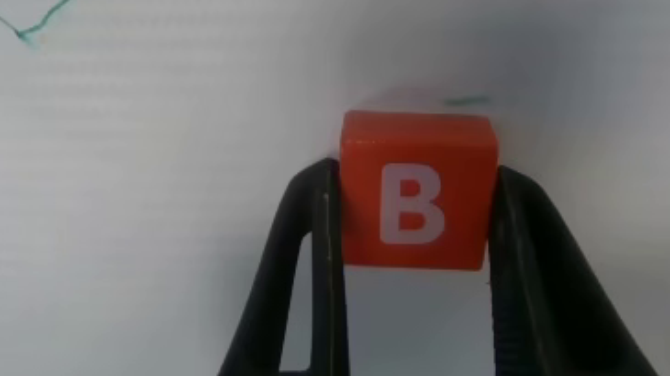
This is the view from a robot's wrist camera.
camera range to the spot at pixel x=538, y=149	12.5 cm
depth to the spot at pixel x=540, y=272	9.7 cm
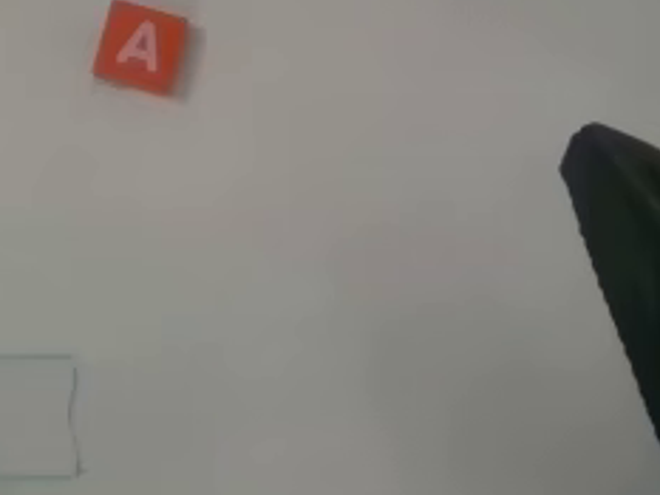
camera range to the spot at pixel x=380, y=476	37.3 cm
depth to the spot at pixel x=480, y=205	37.6 cm
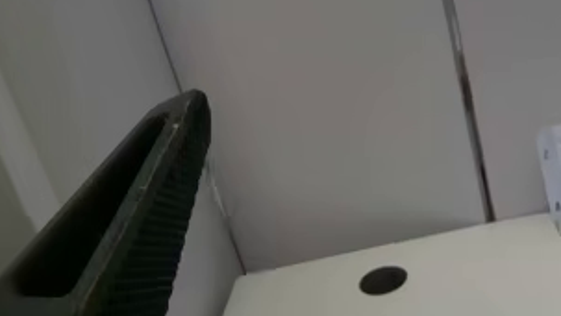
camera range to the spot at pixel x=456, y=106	71.0 cm
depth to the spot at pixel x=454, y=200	75.7 cm
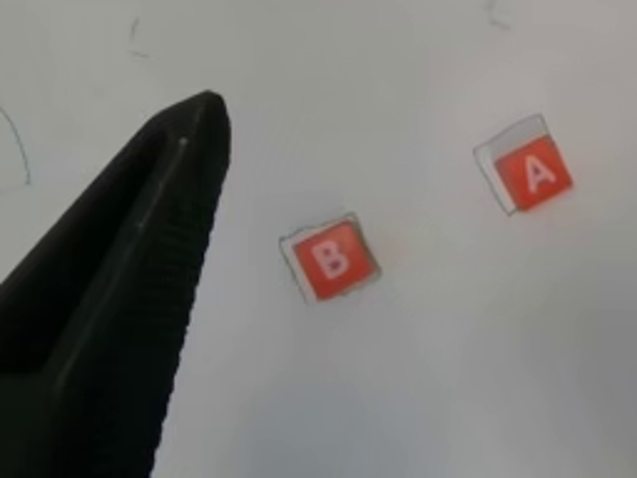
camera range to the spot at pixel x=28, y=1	42.1 cm
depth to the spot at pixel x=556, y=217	41.3 cm
